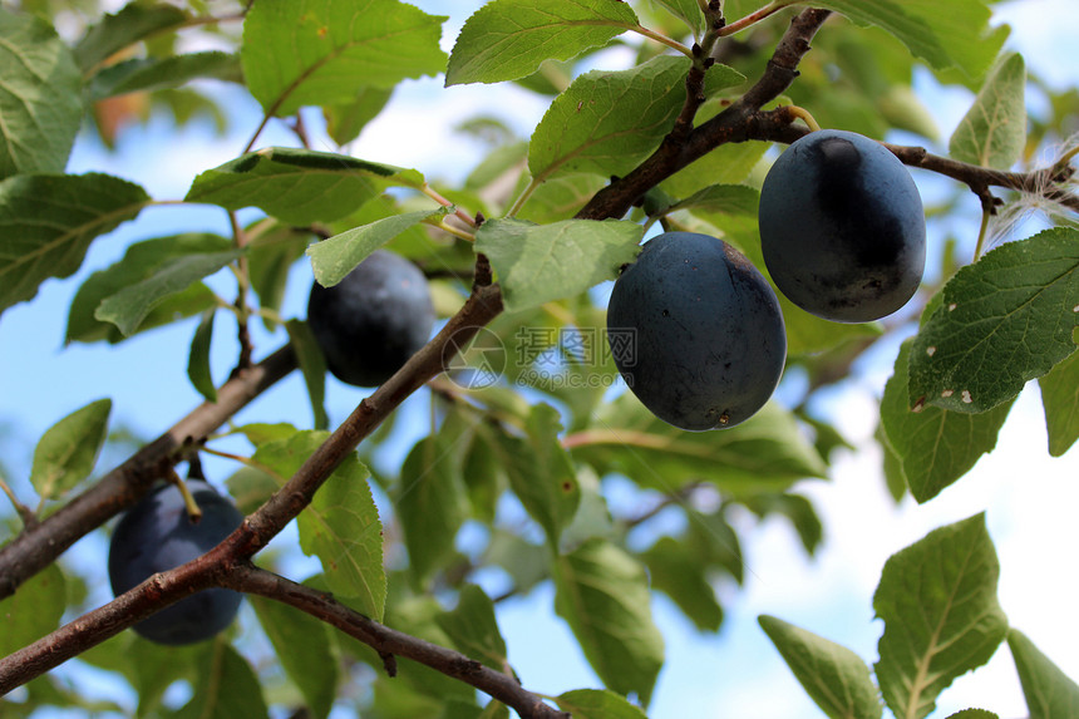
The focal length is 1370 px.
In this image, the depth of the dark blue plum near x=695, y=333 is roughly 9.3 in.
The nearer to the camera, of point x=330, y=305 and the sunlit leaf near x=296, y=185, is the sunlit leaf near x=296, y=185.
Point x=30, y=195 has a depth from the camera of 12.2 in.
